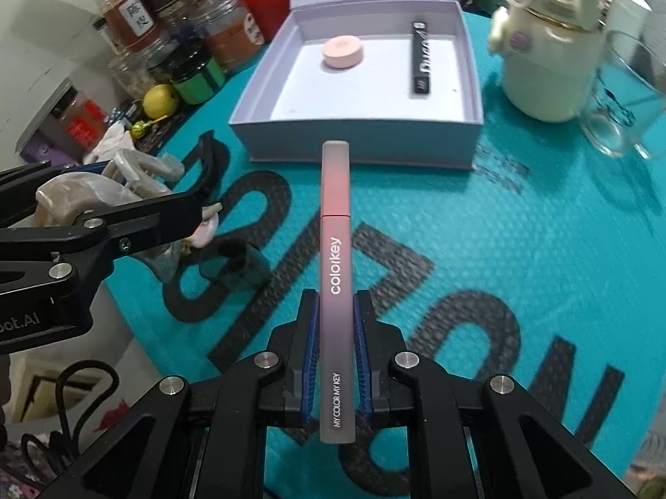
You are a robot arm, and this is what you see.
Tap the clip near (84,190) on its right side, camera view. Does the clip near (84,190) end up closer or farther, relative to the pink lip gloss tube near (336,256)?

Farther.

If a depth image from this camera shows near things brighter, would the clip near (84,190) appear brighter than the pink lip gloss tube near (336,256)?

Yes.

If this photo were printed on thin paper and viewed from the front, which side would the clip near (84,190) be on, right or left?

Left.

If they were exactly equal in size, which would fill less of the frame: the clip near (84,190) or the pink lip gloss tube near (336,256)?

The pink lip gloss tube.

